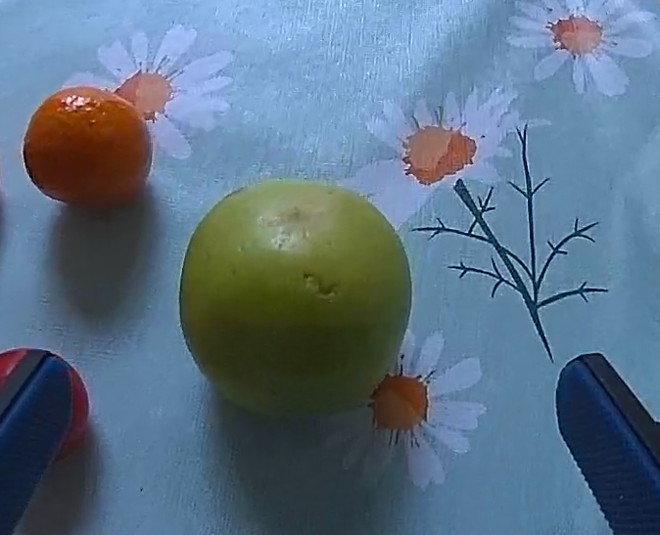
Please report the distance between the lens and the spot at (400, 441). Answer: The spot at (400, 441) lies at roughly 5.7 inches from the camera.
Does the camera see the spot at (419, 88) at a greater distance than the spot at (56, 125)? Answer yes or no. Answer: yes
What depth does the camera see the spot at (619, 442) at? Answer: Seen from the camera, the spot at (619, 442) lies at a depth of 3.5 inches.
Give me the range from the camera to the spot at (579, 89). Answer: In this image, the depth of the spot at (579, 89) is roughly 7.1 inches.
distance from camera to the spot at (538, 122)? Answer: The distance from the camera to the spot at (538, 122) is 7.0 inches.
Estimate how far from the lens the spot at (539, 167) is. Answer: In this image, the depth of the spot at (539, 167) is roughly 6.7 inches.
